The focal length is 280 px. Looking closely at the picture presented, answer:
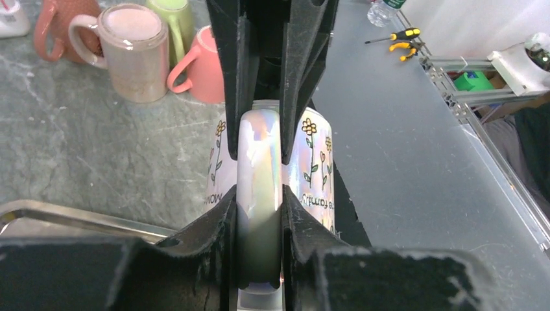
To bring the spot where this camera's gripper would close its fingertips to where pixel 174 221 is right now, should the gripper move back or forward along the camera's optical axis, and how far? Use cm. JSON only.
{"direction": "forward", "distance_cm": 22.5}

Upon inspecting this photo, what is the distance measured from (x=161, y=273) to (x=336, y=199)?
43.9cm

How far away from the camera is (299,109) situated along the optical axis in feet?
0.505

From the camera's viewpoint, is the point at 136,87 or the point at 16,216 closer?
the point at 16,216

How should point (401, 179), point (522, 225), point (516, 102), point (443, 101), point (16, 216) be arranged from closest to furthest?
point (16, 216)
point (401, 179)
point (522, 225)
point (443, 101)
point (516, 102)

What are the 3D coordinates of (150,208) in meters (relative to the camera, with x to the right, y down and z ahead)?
(-0.165, 0.069, 0.372)

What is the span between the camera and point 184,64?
1.338 feet

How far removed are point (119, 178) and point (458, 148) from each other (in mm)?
673

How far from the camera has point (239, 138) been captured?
4.89 inches

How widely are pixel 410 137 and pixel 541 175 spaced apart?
500 millimetres

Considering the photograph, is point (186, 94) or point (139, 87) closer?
point (139, 87)

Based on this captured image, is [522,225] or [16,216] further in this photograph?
[522,225]

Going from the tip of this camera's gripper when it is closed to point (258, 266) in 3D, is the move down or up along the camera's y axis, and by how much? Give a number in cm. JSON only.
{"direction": "down", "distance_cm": 2.5}

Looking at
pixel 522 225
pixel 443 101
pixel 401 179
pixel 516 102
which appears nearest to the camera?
pixel 401 179

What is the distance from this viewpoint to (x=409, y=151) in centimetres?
56.9

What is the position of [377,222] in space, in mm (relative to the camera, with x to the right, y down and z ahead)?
(173, 109, 466)

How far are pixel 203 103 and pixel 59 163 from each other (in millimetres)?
220

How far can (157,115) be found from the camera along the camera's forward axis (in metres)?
0.439

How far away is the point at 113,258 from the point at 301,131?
142 mm

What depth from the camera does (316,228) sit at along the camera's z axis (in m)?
0.088

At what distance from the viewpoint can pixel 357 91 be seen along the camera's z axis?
0.606m

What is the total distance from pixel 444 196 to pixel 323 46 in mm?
500

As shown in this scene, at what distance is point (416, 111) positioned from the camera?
63.8cm

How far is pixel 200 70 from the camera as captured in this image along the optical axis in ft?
1.385

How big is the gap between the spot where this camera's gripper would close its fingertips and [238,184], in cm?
3.5

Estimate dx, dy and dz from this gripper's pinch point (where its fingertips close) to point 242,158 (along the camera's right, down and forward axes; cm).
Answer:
(-0.7, -1.7, -3.1)

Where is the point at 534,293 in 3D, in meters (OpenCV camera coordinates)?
(0.463, 0.243, 0.496)
